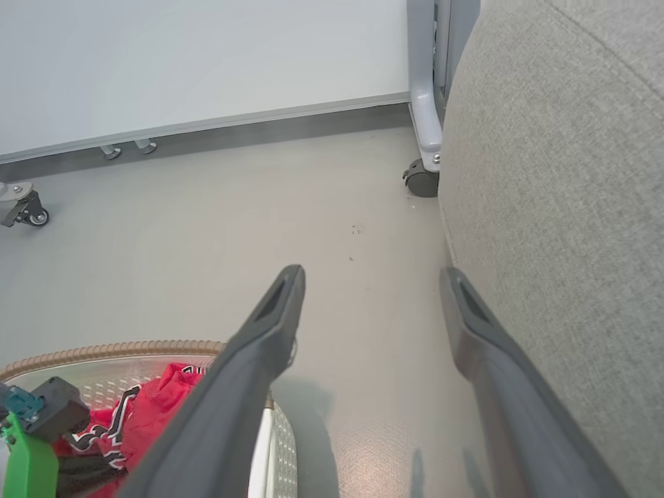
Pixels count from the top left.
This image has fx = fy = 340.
Prompt: For this image, is the point at 315,401 less than 600 mm away from the camera? Write 1 for yes and 0 for no.
Response: 1

Prompt: Depth of the grey wheeled frame leg near 425,104 from the viewer? No need to be exact.
Response: Approximately 558 mm.

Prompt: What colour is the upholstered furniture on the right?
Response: The upholstered furniture is light grey.

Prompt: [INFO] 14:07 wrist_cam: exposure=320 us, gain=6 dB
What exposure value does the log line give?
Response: 320 us

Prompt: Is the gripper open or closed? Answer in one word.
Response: Open

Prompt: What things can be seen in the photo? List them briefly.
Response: Gripper fingers, basket, cloth, whiteboard-like panel, caster wheels, upholstered furniture

Prompt: What's the length of the vector from the grey wheeled frame leg near 425,104 to the seat near 642,208? No need to be exact.
Response: 509 mm

Prompt: In this picture, how far from the camera is the seat near 642,208? No need to be exact.
Response: 106 mm, roughly.

